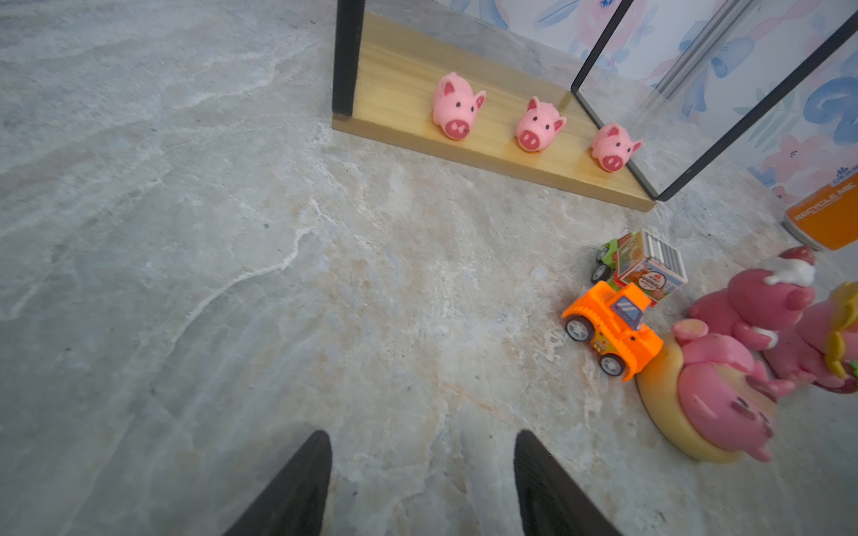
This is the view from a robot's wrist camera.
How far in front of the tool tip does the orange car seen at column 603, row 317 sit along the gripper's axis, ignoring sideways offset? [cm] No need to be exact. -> Estimated 6cm.
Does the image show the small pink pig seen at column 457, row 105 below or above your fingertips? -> In the image, the small pink pig seen at column 457, row 105 is above the fingertips.
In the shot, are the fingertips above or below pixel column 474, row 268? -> The fingertips appear below pixel column 474, row 268 in the shot.
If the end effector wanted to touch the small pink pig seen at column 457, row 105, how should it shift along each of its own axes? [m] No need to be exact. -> The gripper should go 0.03m to the right, 0.09m up and 0.17m forward.
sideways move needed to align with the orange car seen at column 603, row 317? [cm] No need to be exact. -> 9cm to the right, roughly.
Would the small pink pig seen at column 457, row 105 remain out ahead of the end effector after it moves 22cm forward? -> no
